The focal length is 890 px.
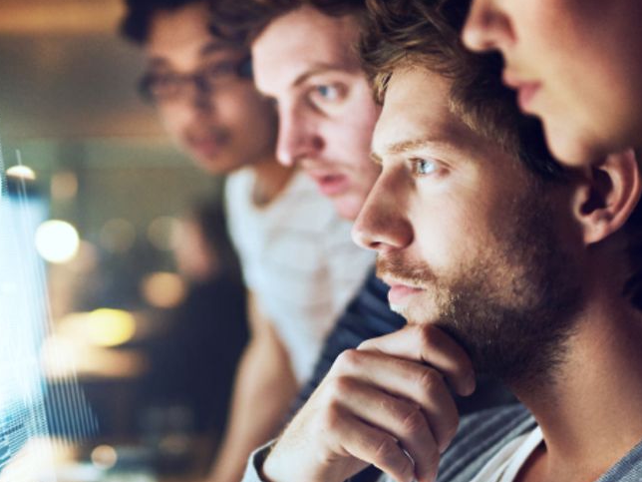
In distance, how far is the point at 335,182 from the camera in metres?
1.07

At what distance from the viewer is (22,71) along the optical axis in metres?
1.02

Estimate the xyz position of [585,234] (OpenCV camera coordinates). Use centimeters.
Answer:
(23, 0, 84)

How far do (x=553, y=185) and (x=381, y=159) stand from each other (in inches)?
6.5

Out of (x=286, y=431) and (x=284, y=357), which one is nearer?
(x=286, y=431)

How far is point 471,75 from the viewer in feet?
2.73

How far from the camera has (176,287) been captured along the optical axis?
1.12 meters

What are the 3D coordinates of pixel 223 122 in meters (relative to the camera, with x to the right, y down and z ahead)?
(-0.12, -0.15, 1.11)

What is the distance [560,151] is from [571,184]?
3cm

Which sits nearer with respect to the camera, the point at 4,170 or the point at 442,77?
the point at 442,77

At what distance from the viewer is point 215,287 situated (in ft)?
3.77

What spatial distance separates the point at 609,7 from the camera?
2.54ft

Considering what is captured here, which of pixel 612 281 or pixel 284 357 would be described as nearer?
pixel 612 281

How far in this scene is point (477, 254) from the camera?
84cm

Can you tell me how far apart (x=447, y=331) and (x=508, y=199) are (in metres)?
0.14

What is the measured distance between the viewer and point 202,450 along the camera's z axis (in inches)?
44.1

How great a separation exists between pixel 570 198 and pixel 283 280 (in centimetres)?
42

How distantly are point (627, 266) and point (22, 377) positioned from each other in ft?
2.16

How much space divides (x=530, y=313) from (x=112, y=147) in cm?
54

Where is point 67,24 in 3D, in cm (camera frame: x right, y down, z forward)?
(-30, -26, 105)

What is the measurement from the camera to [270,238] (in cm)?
114
